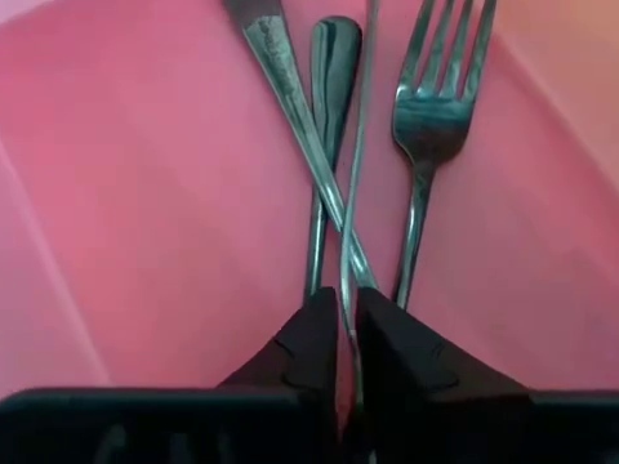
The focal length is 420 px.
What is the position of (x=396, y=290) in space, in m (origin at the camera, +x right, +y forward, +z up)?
(0.024, 0.116, -0.016)

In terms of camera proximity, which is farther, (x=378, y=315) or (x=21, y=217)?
(x=21, y=217)

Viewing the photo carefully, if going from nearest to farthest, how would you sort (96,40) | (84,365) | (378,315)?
(378,315) < (84,365) < (96,40)

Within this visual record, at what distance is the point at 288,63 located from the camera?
0.128 m

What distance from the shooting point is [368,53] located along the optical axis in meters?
0.133

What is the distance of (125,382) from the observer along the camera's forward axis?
115mm

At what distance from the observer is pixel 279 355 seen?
2.70 inches

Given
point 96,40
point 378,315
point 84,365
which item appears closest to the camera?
point 378,315

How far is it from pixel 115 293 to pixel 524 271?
118 mm

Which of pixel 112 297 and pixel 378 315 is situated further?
pixel 112 297

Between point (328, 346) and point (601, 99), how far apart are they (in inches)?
4.44

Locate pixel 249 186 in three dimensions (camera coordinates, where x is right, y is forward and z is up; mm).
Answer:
(-18, 126, 14)

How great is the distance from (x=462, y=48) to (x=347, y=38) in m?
0.034

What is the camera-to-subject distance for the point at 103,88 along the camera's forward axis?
0.445ft

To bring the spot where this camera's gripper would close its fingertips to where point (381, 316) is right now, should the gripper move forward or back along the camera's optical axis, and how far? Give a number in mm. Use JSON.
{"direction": "back", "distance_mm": 23}

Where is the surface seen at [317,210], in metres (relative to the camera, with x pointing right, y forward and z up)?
(0.002, 0.121, 0.006)

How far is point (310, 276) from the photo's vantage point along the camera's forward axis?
0.119 meters

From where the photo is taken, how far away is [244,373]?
0.064 metres

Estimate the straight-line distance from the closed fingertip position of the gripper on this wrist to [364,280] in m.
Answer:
0.011

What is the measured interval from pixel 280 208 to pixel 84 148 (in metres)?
0.066

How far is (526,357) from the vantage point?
0.115 meters

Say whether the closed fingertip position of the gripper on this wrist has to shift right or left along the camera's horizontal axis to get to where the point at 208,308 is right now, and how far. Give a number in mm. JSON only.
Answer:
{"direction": "left", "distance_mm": 38}

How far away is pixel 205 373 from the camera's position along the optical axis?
0.378ft

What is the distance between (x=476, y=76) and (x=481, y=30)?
0.015 meters

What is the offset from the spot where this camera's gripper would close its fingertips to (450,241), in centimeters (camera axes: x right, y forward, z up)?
(3.1, 1.2, 1.6)

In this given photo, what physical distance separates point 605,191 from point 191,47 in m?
0.136
